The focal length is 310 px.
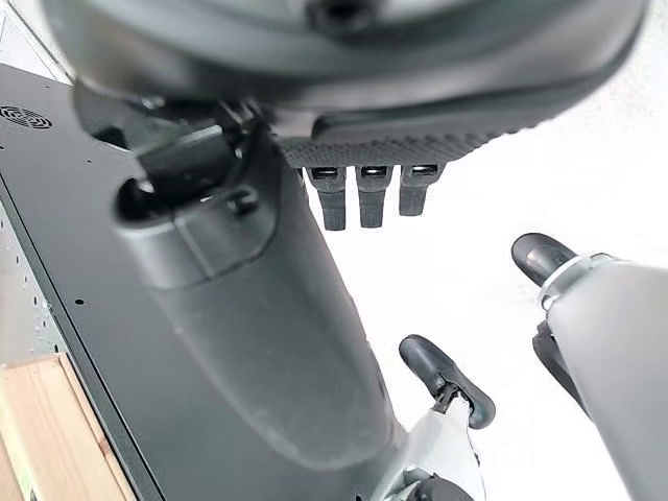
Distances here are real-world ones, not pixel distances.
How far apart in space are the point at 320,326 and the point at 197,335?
25 millimetres

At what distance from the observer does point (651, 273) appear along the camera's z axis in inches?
7.50

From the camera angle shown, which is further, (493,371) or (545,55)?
(493,371)

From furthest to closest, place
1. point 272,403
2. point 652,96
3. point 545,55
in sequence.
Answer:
point 652,96 > point 272,403 > point 545,55

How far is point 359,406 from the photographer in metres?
0.080

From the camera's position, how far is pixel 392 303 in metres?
0.634

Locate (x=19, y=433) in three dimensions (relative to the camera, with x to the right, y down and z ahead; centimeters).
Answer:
(-32.9, 18.4, 32.0)

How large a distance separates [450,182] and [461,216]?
0.067 meters

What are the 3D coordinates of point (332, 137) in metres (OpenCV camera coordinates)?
(0.000, -0.025, 0.066)

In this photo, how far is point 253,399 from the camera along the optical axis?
0.068 m

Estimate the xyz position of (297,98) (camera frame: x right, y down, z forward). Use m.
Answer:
(-0.006, -0.028, 0.056)

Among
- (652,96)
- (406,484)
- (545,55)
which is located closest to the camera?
(545,55)

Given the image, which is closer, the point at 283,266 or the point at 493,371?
the point at 283,266

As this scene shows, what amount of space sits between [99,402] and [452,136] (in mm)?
485

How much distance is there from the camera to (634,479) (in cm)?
10.8

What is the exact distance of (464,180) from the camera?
1.865 ft

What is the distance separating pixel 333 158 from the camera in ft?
0.268

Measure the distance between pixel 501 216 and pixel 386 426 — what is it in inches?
21.53

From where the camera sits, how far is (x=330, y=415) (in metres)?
0.076

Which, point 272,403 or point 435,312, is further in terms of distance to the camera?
point 435,312

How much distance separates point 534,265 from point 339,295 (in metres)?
0.509

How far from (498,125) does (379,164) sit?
0.036m

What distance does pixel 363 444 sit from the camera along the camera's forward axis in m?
0.083
